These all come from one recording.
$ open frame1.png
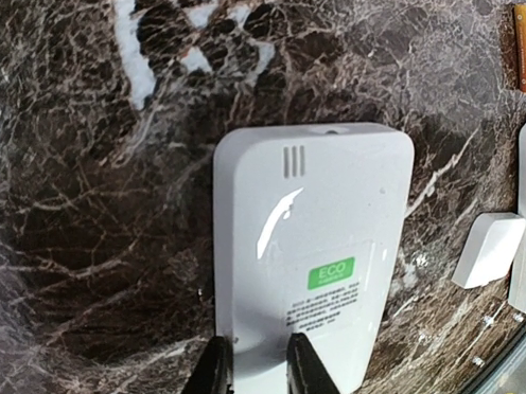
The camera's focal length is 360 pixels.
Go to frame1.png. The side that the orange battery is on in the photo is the right.
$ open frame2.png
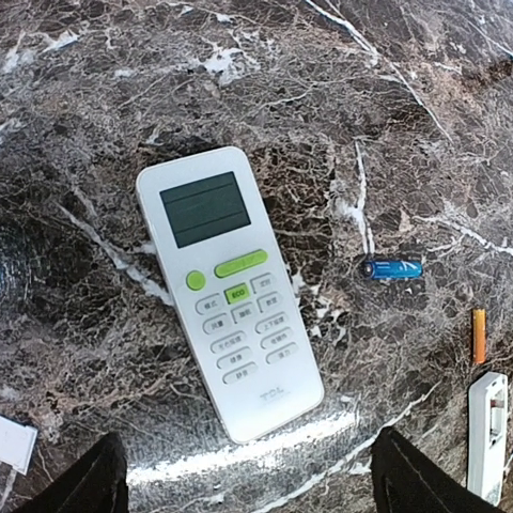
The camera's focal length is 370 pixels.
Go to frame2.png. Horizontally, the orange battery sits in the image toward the right.
